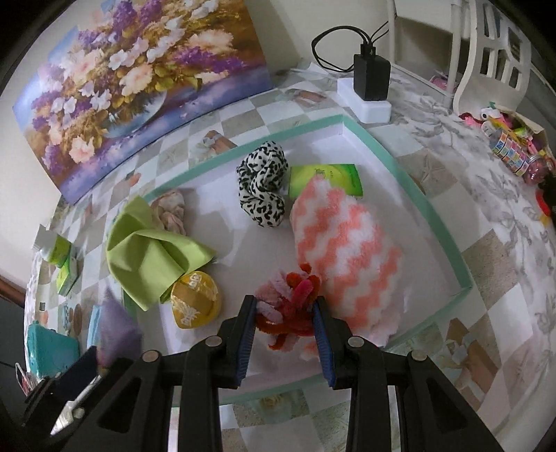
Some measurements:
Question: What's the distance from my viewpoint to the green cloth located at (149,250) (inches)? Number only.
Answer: 6.6

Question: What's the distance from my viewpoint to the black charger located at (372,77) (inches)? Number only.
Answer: 7.6

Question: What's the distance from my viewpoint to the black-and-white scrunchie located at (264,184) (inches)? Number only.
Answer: 6.2

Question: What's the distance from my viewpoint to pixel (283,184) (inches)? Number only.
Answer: 6.9

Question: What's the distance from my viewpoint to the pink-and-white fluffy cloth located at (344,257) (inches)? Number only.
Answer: 4.8

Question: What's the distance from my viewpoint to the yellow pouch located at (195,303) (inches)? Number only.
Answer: 6.4

